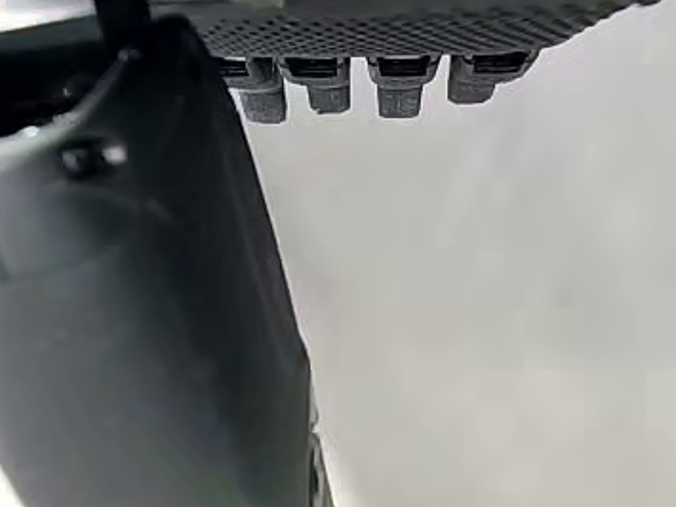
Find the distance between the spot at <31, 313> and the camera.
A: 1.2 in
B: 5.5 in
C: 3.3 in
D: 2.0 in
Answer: D
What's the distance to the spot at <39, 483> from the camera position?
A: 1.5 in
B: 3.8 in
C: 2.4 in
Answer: C
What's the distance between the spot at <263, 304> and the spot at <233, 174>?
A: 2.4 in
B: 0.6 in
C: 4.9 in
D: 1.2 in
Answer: B
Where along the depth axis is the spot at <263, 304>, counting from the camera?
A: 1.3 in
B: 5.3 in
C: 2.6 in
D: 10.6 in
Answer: C
